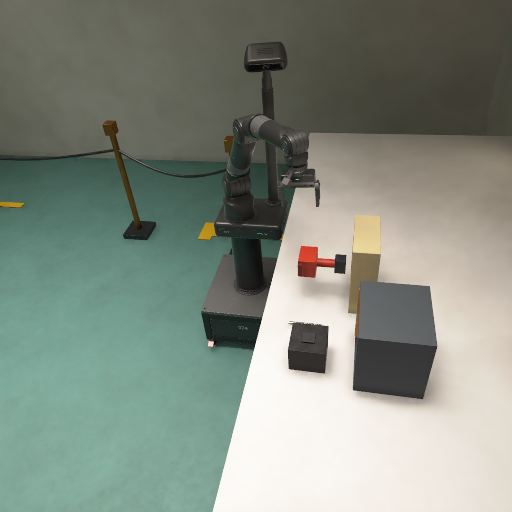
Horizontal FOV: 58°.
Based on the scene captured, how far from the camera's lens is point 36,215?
397.9 centimetres

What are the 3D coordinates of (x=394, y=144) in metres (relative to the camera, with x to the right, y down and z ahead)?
(0.816, -0.657, 2.693)

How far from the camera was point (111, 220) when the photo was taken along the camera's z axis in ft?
12.573

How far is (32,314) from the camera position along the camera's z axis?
302.6 cm

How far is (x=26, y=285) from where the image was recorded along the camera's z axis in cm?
326.0

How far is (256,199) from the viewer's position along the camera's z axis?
2.393 metres

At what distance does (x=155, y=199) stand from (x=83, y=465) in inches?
93.84

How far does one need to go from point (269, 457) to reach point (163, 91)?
3636 millimetres

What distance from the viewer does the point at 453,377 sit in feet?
4.735

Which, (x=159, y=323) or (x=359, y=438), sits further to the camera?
(x=159, y=323)

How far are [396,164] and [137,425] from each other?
6.394ft

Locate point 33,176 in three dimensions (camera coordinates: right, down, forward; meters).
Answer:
(-2.214, -0.791, 4.551)

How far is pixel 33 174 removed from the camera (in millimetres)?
4584

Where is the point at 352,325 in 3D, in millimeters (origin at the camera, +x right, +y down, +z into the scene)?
(346, 249, 1639)

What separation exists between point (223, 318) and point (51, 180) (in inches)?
112.77

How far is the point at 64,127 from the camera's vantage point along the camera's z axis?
4606 mm

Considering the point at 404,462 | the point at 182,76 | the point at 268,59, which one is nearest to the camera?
the point at 404,462

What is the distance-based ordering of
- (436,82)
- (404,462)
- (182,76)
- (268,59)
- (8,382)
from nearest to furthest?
(404,462), (268,59), (8,382), (436,82), (182,76)

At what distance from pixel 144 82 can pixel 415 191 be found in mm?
2866

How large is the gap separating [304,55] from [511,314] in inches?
111.25

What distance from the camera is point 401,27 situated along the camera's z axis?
11.306 ft

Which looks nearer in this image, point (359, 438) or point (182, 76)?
point (359, 438)

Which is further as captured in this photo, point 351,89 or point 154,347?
point 351,89
